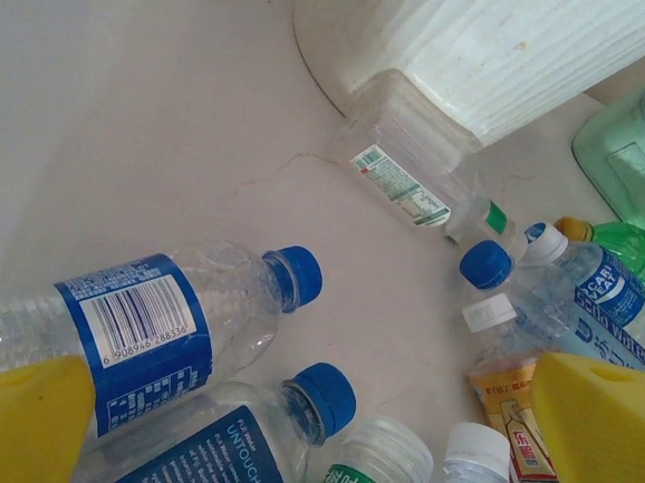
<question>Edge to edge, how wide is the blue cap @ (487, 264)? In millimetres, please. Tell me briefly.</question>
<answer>It measures about 32 millimetres.</answer>
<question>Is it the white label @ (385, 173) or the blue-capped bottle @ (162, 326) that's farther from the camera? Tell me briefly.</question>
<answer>The white label, I'd say.</answer>
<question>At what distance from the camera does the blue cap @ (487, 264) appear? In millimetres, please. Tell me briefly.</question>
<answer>About 293 millimetres from the camera.</answer>
